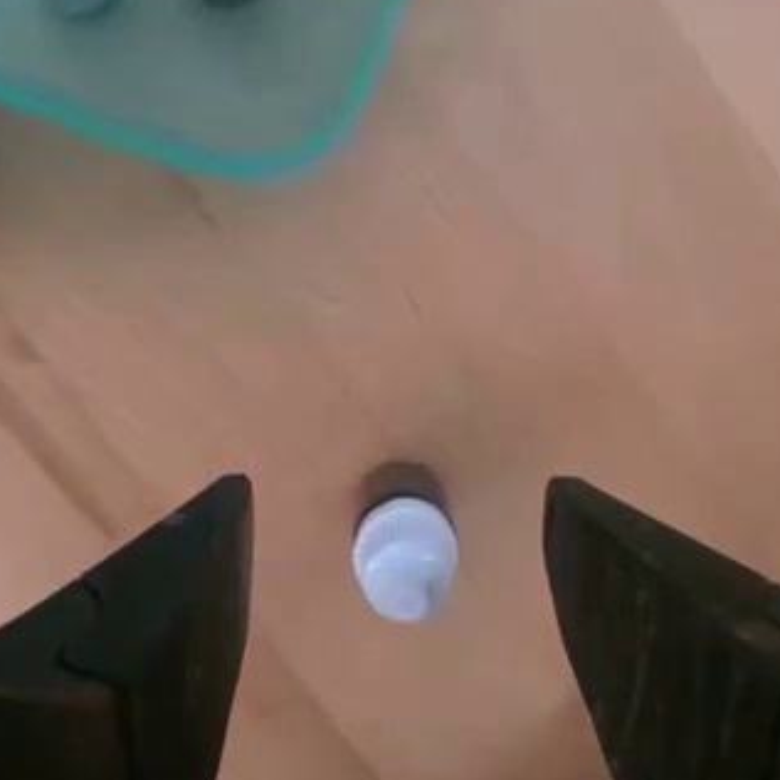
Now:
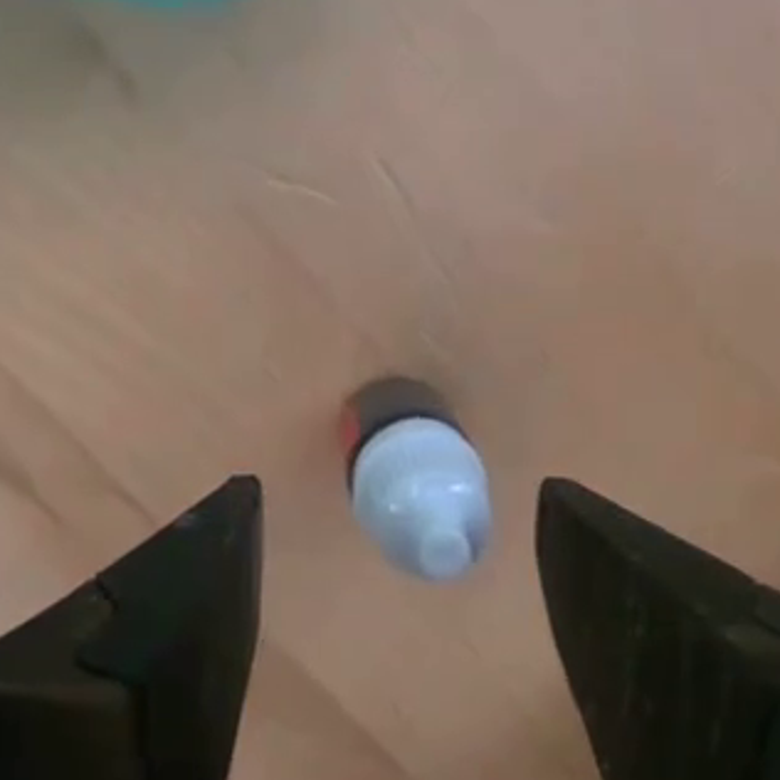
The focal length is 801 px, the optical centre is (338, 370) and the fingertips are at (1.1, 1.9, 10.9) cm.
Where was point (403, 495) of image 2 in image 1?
[390, 558]
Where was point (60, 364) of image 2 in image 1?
[139, 428]
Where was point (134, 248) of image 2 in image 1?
[204, 344]
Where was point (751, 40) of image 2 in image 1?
[713, 213]
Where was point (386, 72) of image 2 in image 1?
[415, 223]
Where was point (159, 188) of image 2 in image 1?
[228, 301]
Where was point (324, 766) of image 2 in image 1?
out of view
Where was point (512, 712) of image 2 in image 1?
[476, 740]
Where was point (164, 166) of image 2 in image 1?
[233, 285]
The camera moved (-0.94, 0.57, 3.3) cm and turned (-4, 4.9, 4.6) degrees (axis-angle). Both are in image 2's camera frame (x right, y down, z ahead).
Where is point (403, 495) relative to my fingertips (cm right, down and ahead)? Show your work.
In image 1: (390, 558)
Lens distortion: small
With the camera's turn undone = (390, 558) rotated by (4, -4.9, -4.6) degrees = (334, 498)
Shift in x = 334 − 403 = -69 px
Pixels from centre = 334 − 338 = -4 px
Depth = (focal length × move right − pixels from centre × move ahead) / shift = (801 × (-0.94) − (-4) × 3.3) / (-69) = (-752.94 − (-13.2)) / (-69) = -739.74 / (-69) = 10.7 cm
Right of the camera = (x − centre x) × depth / focal length = (403 − 338) × 10.7 / 801 = 0.9 cm
Down from the camera = (y − centre y) × depth / focal length = (495 − 370) × 10.7 / 801 = 1.7 cm
Offset = (right, down, depth) − fingertips = (0.9, 1.7, 10.7) − (1.1, 1.9, 10.9) = (-0.2, -0.2, -0.2) cm
If I closed now, would that point be between the fingertips? yes
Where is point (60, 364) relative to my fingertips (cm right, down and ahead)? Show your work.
In image 1: (139, 428)
Lens distortion: small
With the camera's turn undone = (139, 428) rotated by (4, -4.9, -4.6) degrees = (69, 392)
Shift in y = 392 − 364 = 28 px
Pixels from centre = 392 − 370 = 22 px
Depth = (focal length × move down − pixels from centre × move ahead) / shift = (801 × 0.57 − 22 × 3.3) / 28 = (456.57 − 72.6) / 28 = 383.97 / 28 = 13.7 cm
Right of the camera = (x − centre x) × depth / focal length = (60 − 338) × 13.7 / 801 = -4.8 cm
Down from the camera = (y − centre y) × depth / focal length = (364 − 370) × 13.7 / 801 = -0.1 cm
Offset = (right, down, depth) − fingertips = (-4.8, -0.1, 13.7) − (1.1, 1.9, 10.9) = (-5.9, -2.0, 2.8) cm
If I closed now, would that point be between the fingertips? no
